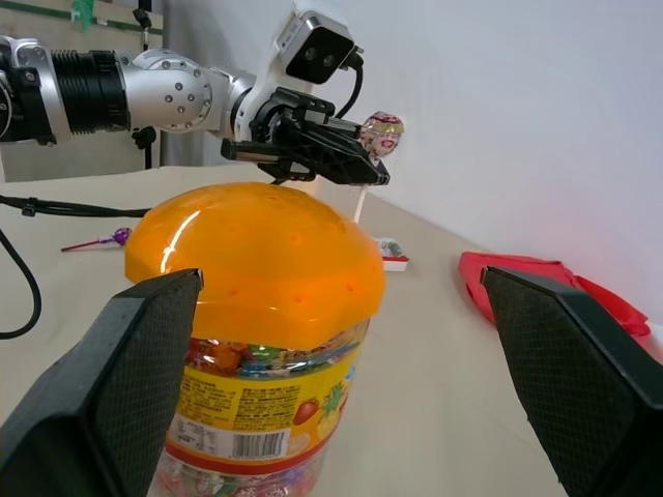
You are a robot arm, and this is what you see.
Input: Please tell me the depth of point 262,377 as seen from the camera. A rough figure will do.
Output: I'd say 190 millimetres.
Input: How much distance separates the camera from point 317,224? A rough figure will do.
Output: Somewhere near 215 millimetres.
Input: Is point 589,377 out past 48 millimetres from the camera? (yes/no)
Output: Yes
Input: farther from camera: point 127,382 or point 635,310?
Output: Farther: point 635,310
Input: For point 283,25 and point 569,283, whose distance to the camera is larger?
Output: Point 569,283 is the more distant one.
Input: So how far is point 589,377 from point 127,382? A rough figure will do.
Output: Looks like 72 millimetres.
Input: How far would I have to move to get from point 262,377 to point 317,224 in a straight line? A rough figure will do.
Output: Best guess: 81 millimetres.
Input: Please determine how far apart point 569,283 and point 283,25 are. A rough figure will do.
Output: Somewhere around 586 millimetres.
